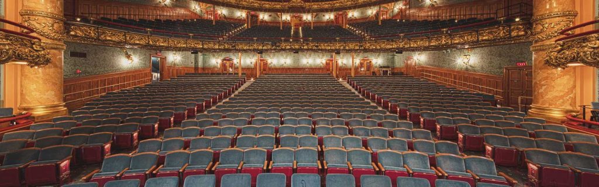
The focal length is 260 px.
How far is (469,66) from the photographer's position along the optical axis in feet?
51.1

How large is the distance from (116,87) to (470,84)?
2032cm

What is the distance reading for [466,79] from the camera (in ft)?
51.6

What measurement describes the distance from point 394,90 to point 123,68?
15556mm

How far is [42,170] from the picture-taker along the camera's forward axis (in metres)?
4.48

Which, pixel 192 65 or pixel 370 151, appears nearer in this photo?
pixel 370 151

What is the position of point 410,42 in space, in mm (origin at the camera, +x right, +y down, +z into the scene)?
(7350, -3337, 17469)

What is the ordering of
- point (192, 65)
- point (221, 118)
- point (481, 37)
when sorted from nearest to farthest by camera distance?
point (221, 118) < point (481, 37) < point (192, 65)

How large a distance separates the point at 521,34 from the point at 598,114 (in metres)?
4.18

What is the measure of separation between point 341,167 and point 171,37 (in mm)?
16795

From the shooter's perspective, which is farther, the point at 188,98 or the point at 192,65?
the point at 192,65

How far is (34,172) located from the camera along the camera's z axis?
4.46m

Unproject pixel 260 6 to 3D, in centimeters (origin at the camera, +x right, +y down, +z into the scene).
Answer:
(-396, -870, 2653)

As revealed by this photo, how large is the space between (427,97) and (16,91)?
1479 cm

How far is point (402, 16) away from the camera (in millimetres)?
25312

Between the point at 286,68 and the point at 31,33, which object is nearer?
the point at 31,33

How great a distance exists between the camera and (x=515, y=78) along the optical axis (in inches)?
495

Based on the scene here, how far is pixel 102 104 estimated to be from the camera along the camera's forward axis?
991cm

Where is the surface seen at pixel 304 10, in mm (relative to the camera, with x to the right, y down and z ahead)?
(499, -8306, 26578)

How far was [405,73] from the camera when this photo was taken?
73.9ft

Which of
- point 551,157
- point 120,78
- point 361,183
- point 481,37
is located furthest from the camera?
point 120,78

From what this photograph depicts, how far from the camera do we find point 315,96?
11789mm

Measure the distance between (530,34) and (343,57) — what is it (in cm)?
1499
